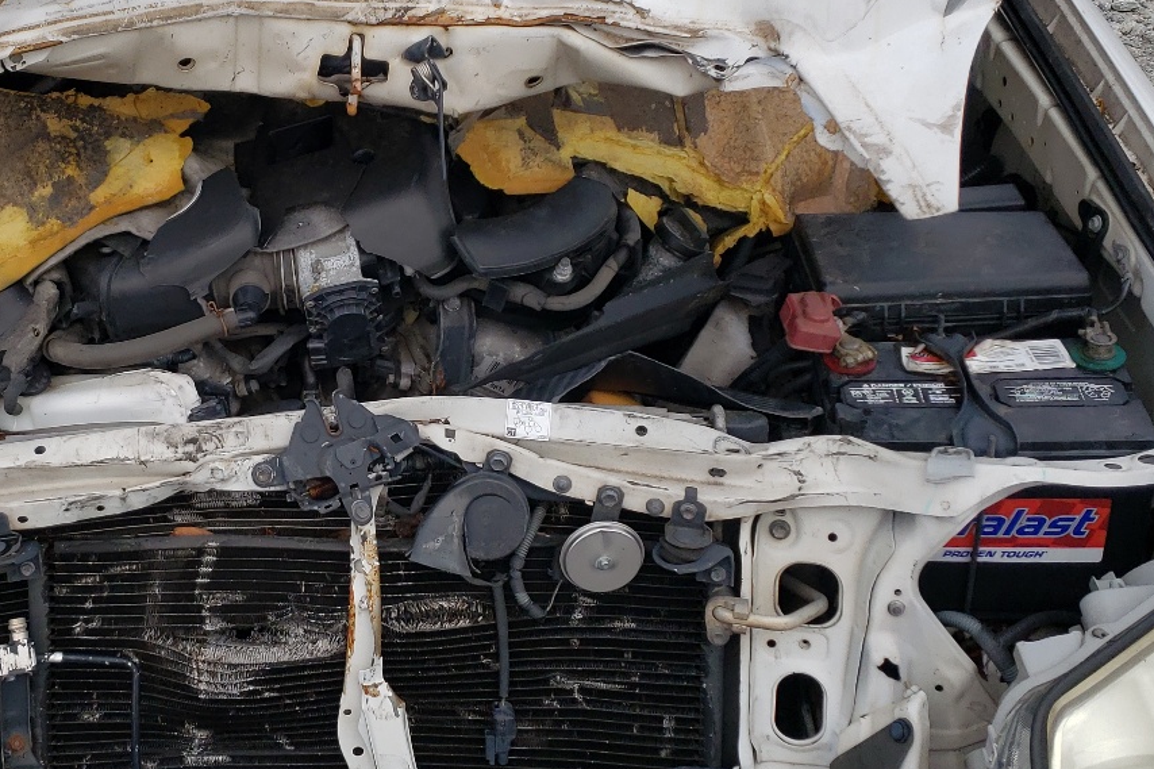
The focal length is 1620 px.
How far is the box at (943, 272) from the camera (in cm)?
171.6
